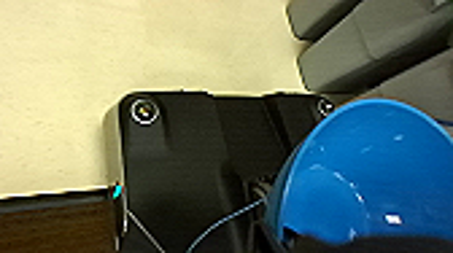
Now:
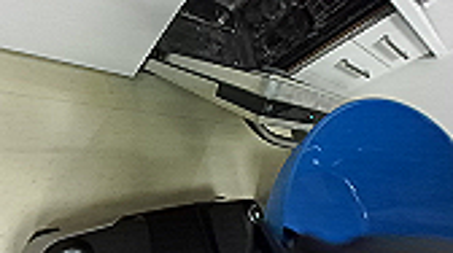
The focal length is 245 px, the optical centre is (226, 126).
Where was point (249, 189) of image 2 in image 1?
hidden
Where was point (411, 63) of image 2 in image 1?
out of view
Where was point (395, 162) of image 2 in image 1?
out of view
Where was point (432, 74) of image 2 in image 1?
out of view
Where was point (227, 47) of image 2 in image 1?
out of view
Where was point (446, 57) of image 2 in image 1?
out of view
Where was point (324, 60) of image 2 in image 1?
out of view
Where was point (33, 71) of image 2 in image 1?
out of view
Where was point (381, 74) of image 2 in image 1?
out of view
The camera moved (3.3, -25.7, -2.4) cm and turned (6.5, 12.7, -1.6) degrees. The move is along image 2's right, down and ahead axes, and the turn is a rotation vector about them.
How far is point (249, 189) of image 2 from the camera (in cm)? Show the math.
Match in image 1: hidden, so can't triangulate
Estimated depth ≈ 123.8 cm
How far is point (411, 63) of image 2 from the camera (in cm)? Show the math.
Match in image 1: out of view, so can't triangulate
Estimated depth ≈ 121.2 cm
